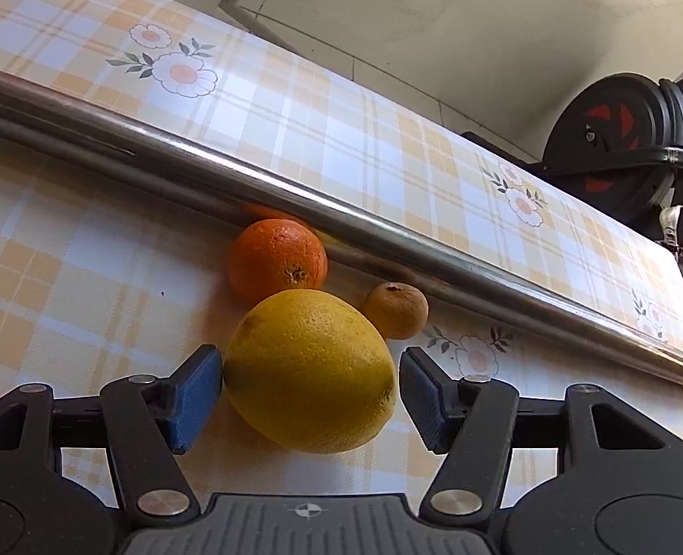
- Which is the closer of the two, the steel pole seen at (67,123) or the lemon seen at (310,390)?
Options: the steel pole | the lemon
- the lemon
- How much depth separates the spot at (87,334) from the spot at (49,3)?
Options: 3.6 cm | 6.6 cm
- 6.6 cm
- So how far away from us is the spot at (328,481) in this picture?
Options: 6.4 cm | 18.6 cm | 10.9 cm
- 18.6 cm
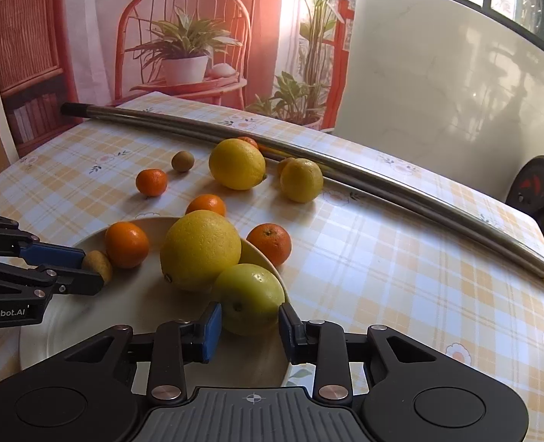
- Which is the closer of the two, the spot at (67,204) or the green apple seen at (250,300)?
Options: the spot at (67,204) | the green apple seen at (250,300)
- the green apple seen at (250,300)
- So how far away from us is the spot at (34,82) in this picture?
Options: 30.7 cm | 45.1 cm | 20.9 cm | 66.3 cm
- 45.1 cm
